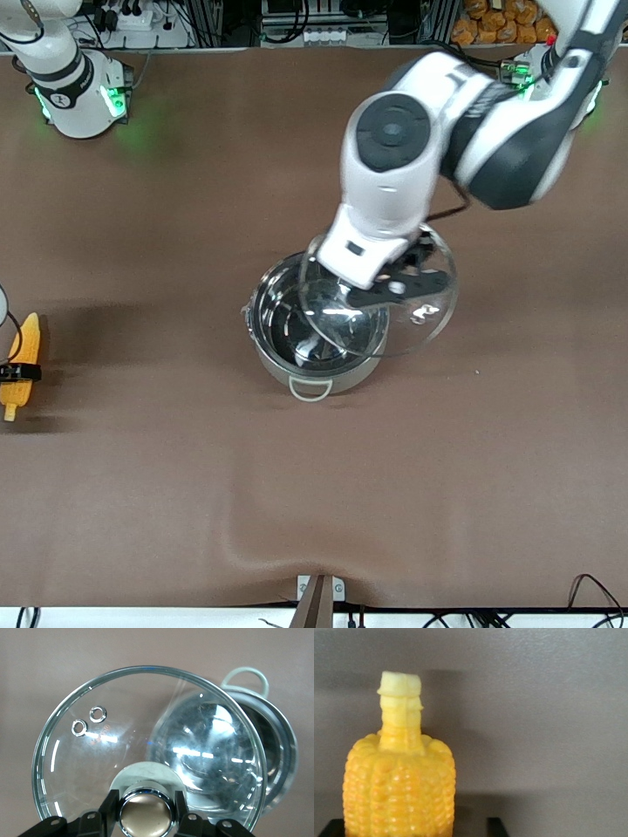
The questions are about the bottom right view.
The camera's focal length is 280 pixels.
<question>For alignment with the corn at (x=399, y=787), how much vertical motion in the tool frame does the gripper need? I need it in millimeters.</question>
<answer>Up by 41 millimeters</answer>
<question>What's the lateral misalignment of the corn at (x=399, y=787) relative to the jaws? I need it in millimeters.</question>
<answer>Left by 4 millimeters</answer>
